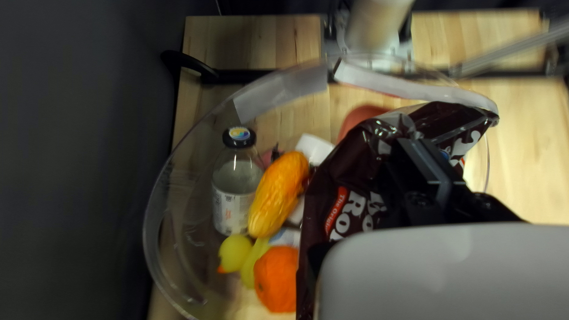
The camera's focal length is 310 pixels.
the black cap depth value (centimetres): 37.8
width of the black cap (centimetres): 4.0
